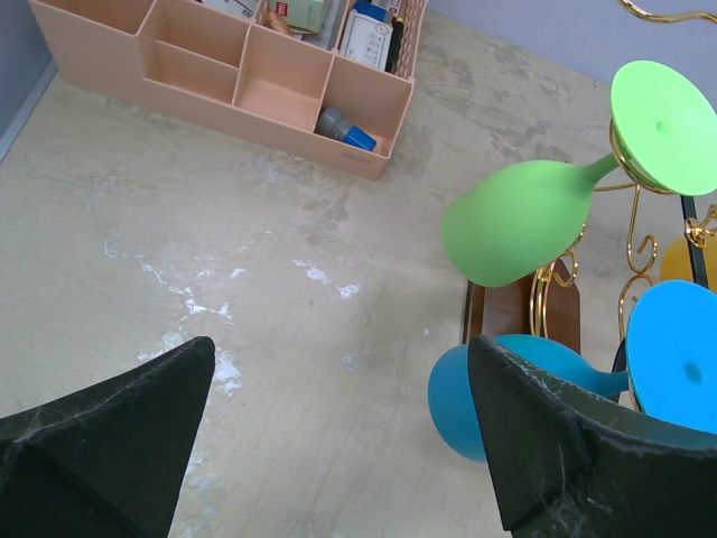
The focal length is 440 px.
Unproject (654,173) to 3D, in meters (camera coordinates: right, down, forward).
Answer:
(0.133, -0.046, 0.198)

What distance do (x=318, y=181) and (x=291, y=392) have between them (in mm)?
219

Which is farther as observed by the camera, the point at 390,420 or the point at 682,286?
the point at 390,420

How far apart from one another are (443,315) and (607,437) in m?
0.384

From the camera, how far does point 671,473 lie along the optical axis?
0.053 meters

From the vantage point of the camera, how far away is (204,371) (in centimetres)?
13.7

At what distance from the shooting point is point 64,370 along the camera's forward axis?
0.334 m

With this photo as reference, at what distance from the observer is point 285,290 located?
409 mm

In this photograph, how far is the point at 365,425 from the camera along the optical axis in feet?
1.267

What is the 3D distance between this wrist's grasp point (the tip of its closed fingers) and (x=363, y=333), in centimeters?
27.1

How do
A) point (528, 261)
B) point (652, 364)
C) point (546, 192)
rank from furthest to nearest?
point (528, 261)
point (546, 192)
point (652, 364)

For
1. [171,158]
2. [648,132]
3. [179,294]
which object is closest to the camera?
[648,132]

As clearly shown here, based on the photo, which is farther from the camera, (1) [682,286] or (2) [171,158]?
(2) [171,158]

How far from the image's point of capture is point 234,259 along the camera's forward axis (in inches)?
15.98

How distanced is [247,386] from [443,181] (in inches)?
12.41

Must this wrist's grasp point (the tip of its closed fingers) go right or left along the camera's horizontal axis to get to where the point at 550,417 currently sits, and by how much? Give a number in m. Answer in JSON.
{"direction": "right", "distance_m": 0.045}

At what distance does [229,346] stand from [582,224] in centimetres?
29.2

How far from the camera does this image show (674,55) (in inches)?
25.20

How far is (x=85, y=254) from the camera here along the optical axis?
0.369 meters

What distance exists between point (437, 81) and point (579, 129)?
0.740 ft

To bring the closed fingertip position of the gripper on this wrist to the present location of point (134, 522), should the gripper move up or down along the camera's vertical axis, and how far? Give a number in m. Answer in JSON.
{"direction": "down", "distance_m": 0.031}

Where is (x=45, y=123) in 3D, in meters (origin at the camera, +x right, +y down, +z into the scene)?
(-0.296, -0.138, 0.400)

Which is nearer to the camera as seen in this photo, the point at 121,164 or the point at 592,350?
the point at 121,164

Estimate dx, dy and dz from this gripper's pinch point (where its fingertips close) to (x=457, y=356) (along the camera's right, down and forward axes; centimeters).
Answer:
(7.1, 3.2, 14.5)

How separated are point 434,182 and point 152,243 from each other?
307 mm

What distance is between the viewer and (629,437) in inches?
2.59

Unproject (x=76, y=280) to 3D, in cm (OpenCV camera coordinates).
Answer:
(-24.0, 0.7, 35.9)
